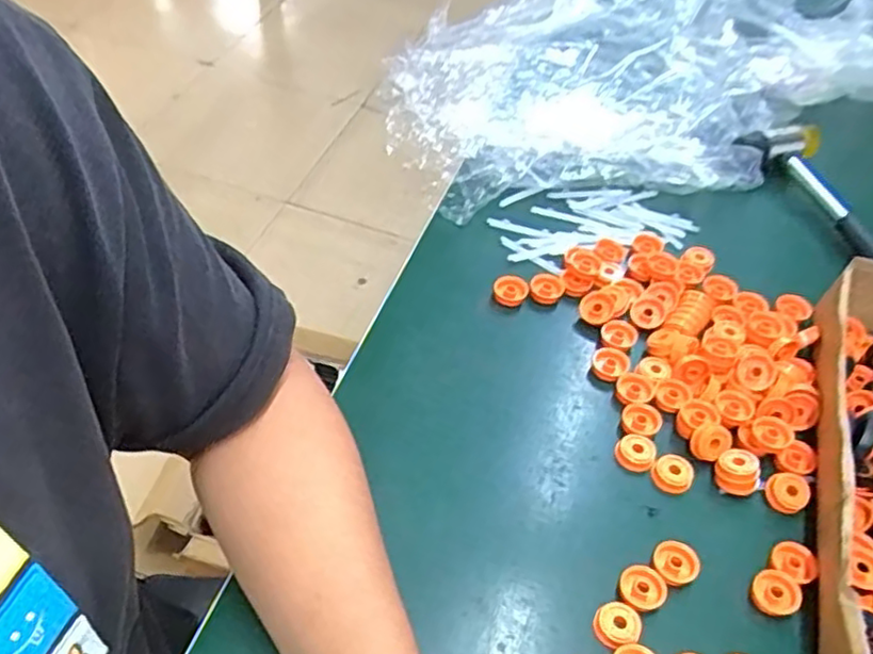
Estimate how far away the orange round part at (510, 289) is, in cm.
54.9
